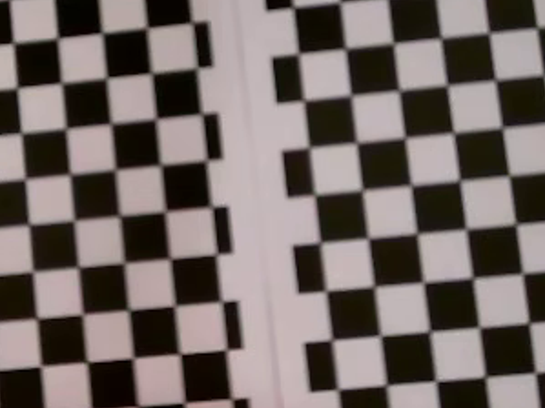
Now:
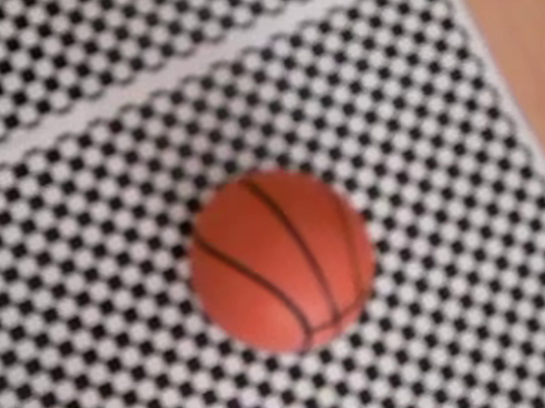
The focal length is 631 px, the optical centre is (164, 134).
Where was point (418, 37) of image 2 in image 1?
out of view
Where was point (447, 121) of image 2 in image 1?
out of view
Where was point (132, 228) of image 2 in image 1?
out of view
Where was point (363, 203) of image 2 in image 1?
out of view
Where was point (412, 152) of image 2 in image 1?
out of view
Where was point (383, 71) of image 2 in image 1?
out of view
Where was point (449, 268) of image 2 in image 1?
out of view
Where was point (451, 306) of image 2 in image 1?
out of view
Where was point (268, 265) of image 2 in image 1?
out of view
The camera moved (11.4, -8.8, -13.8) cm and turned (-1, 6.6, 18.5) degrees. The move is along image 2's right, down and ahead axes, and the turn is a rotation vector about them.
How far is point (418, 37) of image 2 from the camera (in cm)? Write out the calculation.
In image 1: out of view, so can't triangulate
Depth ≈ 24.7 cm
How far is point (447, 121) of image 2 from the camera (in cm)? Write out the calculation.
In image 1: out of view, so can't triangulate
Depth ≈ 24.7 cm
